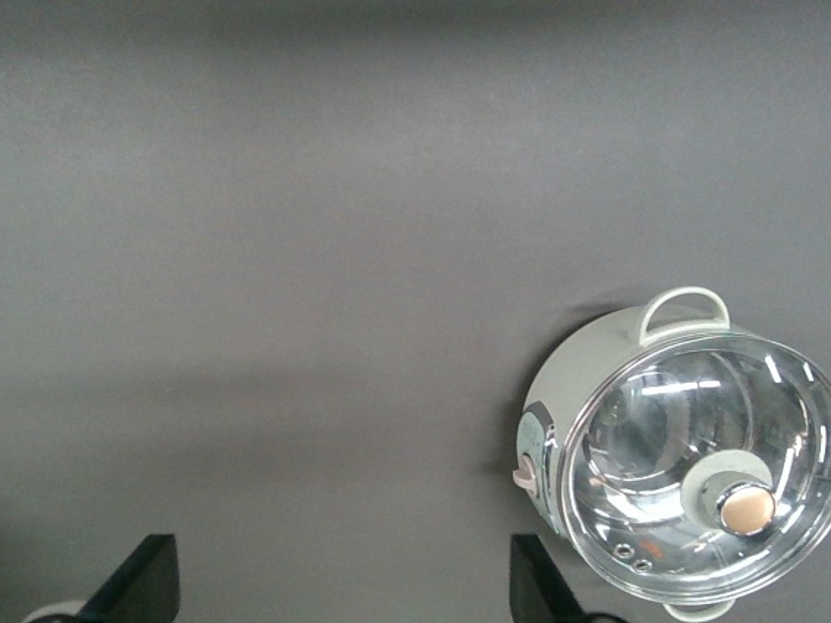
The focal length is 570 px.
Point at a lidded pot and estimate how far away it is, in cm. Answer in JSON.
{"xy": [683, 471], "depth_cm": 46.2}
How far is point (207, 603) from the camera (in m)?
0.645
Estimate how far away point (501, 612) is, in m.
0.647
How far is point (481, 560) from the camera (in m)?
0.630
